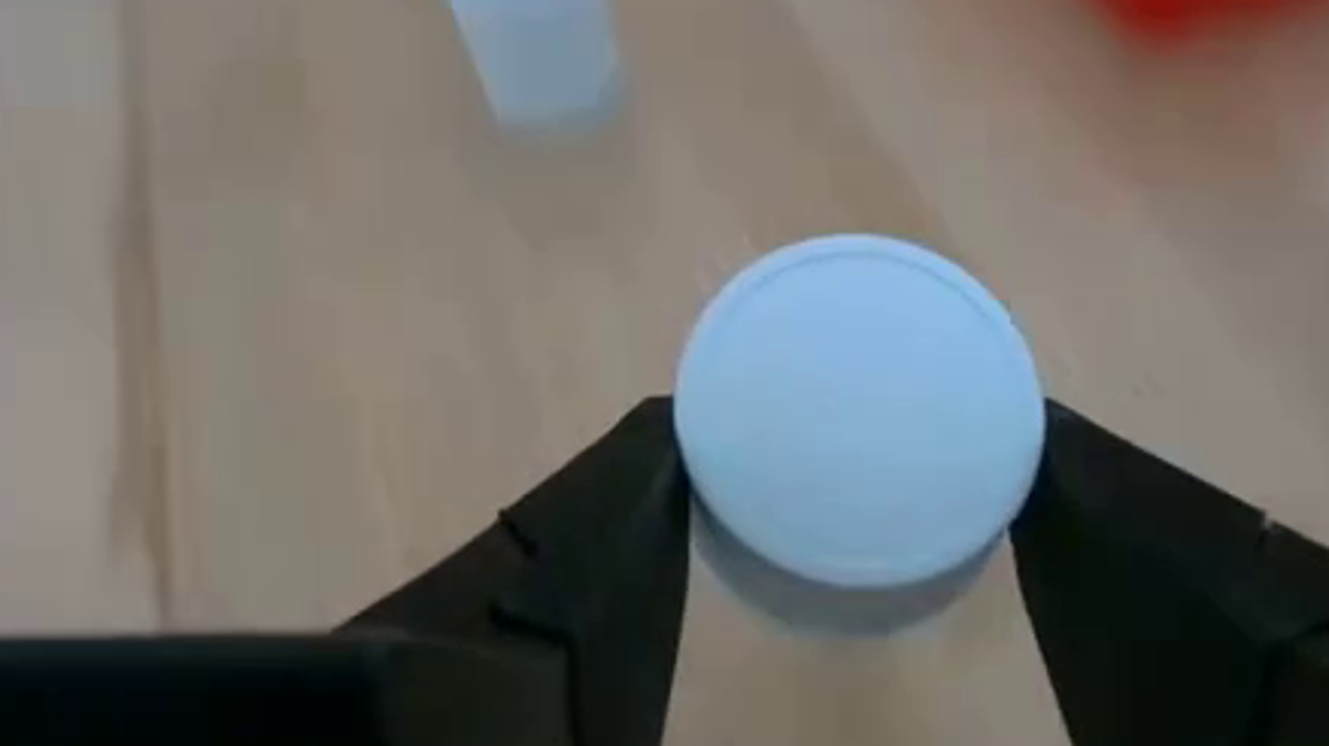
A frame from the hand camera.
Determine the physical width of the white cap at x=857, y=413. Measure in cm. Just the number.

3.5

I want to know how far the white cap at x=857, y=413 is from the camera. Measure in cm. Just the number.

9.1

